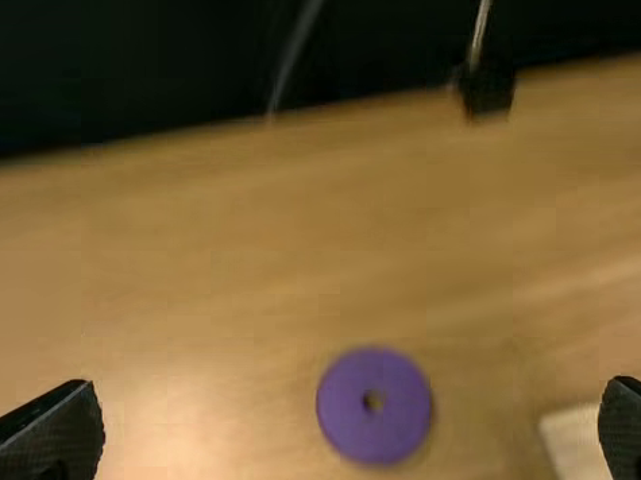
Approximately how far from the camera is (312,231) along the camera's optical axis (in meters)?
0.447

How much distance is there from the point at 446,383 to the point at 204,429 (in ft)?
0.551

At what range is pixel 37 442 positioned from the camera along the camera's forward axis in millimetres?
69

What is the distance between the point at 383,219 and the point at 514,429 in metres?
0.192

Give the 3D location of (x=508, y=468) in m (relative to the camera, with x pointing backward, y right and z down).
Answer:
(-0.335, 0.120, 0.147)

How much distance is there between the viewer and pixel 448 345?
38.3cm

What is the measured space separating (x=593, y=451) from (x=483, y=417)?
0.068 m

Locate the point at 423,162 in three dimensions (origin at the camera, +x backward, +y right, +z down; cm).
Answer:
(-48.3, 9.5, -7.2)

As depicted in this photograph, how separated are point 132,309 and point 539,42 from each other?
53.3 cm

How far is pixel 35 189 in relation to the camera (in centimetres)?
48.9

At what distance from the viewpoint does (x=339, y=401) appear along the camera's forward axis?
1.135 ft

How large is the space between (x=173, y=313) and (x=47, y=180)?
197 millimetres

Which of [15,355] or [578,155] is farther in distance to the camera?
[578,155]

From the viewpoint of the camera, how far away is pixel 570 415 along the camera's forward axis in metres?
0.332

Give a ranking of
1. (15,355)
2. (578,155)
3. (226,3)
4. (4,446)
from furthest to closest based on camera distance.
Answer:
(578,155), (226,3), (15,355), (4,446)

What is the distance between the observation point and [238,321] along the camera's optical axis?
40.4 cm

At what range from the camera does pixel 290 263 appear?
431mm

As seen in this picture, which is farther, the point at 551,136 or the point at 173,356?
the point at 551,136

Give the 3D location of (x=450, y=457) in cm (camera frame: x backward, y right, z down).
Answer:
(-34.2, 8.4, 14.1)

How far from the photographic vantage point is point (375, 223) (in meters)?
0.449

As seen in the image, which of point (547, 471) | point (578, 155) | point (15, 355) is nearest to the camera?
point (547, 471)

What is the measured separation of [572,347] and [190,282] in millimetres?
294

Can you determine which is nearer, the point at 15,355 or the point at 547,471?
the point at 547,471
